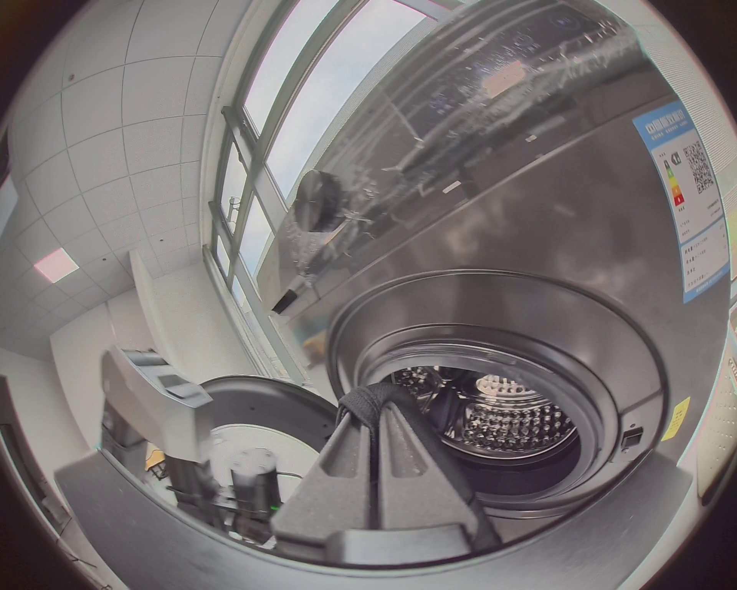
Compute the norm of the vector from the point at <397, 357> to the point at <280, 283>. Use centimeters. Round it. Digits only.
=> 20
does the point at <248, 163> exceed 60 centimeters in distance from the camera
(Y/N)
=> Y
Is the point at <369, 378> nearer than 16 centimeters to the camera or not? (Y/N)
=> N
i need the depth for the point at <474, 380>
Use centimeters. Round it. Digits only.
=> 49
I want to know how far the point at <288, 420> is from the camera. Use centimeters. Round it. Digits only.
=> 29
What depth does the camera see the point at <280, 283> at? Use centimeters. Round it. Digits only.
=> 29
